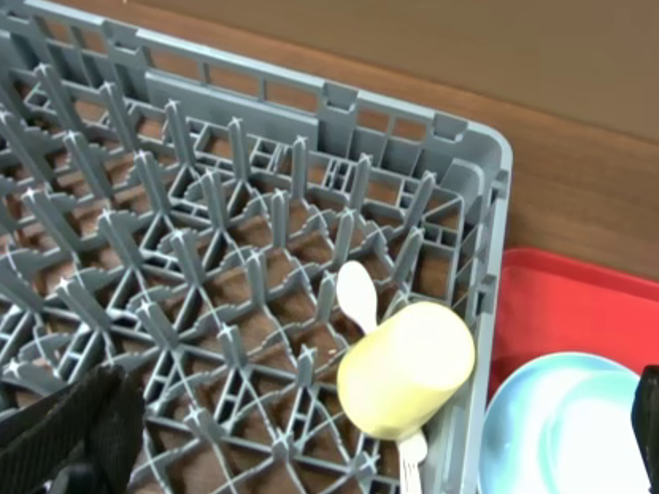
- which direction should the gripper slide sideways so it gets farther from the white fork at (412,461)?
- Left
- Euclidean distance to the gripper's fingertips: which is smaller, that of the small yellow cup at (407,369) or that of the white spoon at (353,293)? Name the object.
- The small yellow cup
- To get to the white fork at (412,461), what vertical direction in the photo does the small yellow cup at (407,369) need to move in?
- Down
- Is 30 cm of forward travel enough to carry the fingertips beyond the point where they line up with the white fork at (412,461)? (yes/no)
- Yes
